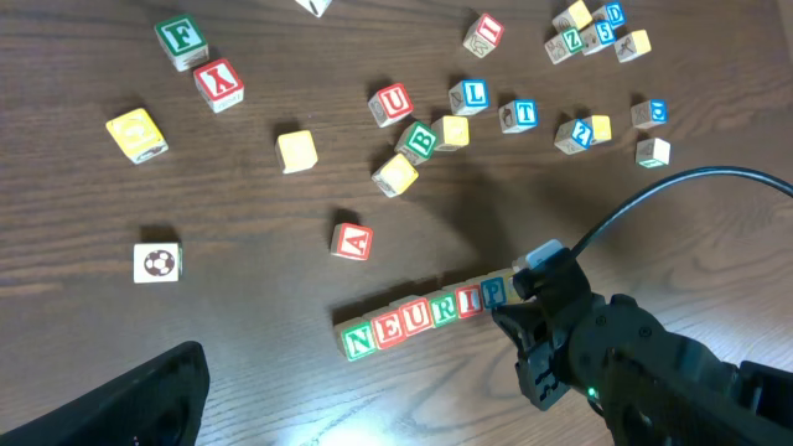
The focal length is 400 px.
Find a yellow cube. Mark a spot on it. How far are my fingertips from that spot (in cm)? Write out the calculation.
Where the fingertips would meet: at (395, 366), depth ≈ 9.5 cm
Yellow cube: at (295, 150), depth ≈ 36.2 cm
Forward = object depth - fingertip depth = 36.2 - 9.5 = 26.7 cm
Right of the fingertips ≈ -9.3 cm
Down from the fingertips ≈ -10.0 cm
Total distance = √(forward² + right² + down²) = √(26.7² + (-9.3)² + (-10.0)²) = 30.0 cm
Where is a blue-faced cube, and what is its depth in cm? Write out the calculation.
Position in the image: (468, 98)
Edge pixels: (450, 97), (488, 97)
Apparent size = 488 - 450 = 38 px
Physical size ≈ 4.2 cm
Distance = focal length · physical size / apparent size = 400 · 4.2 / 38 = 44.2 cm
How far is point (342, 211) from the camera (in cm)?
40.6
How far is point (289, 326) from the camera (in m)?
0.38
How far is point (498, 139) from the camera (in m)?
0.48
